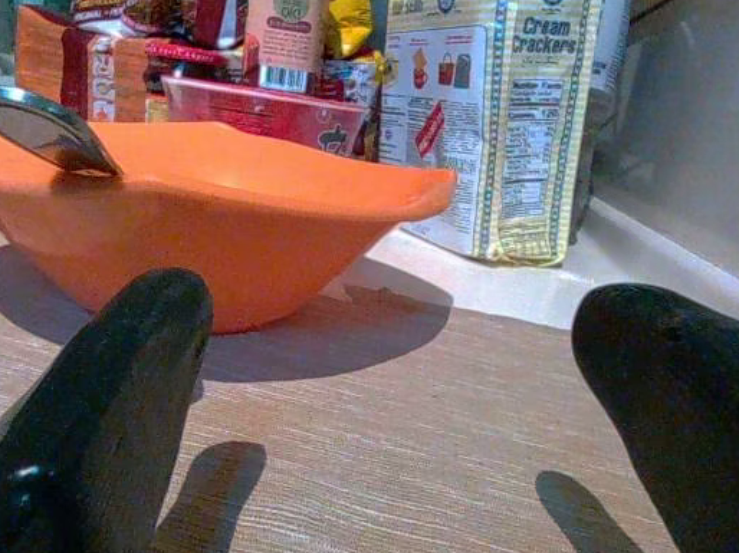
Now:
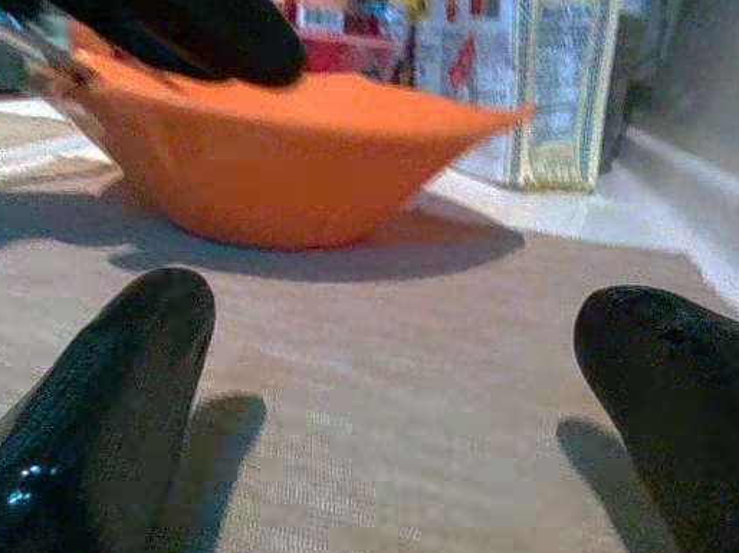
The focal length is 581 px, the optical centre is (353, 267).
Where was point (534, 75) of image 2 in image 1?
[503, 145]
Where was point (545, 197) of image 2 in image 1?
[514, 271]
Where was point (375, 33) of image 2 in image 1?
[340, 96]
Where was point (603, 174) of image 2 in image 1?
[570, 247]
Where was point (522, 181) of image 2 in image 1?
[491, 254]
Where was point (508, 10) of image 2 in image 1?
[477, 80]
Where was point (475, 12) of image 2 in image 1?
[443, 79]
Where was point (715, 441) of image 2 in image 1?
on the gripper
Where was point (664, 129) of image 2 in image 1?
[630, 203]
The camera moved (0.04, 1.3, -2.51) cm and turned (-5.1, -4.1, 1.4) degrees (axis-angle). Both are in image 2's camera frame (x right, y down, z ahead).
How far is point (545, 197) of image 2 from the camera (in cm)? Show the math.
In image 1: (514, 271)
Lens distortion: small
Corrected for the turn = (514, 271) rotated by (5.1, 4.1, -1.4) degrees = (560, 214)
Shift in y = 214 - 197 = 17 px
Pixels from centre = 214 - 267 = -53 px
Depth = (focal length · move down - pixels from centre · move ahead) / shift = (581 · 1.3 - (-53) · (-2.51)) / 17 = (755.3 - 133.03) / 17 = 622.27 / 17 = 36.6 cm
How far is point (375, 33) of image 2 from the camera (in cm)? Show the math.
In image 1: (340, 96)
Lens distortion: small
Corrected for the turn = (340, 96) rotated by (5.1, 4.1, -1.4) degrees = (377, 38)
Shift in y = 38 - 33 = 5 px, too small to triangulate
Depth by eye ≈ 45.4 cm
